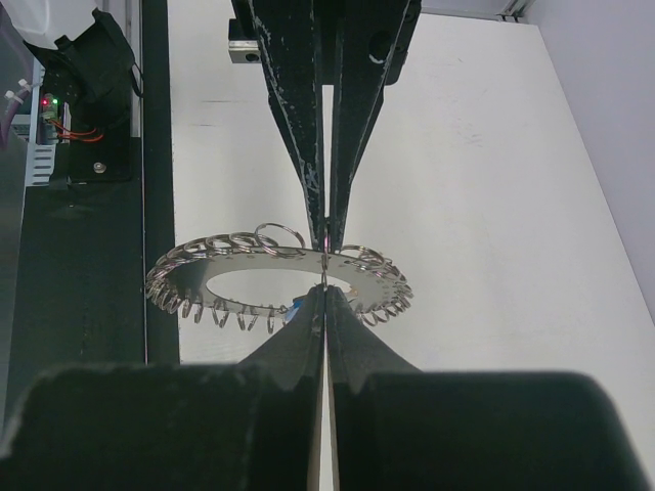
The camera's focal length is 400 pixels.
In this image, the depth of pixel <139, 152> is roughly 51.2 centimeters.
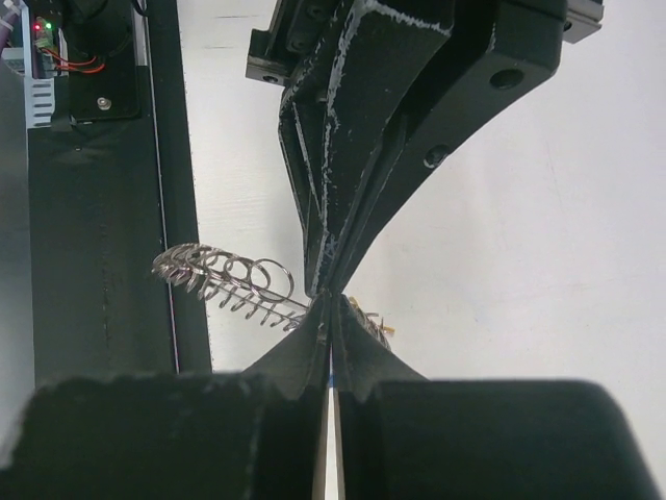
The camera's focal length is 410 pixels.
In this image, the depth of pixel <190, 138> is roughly 45.4 centimeters.
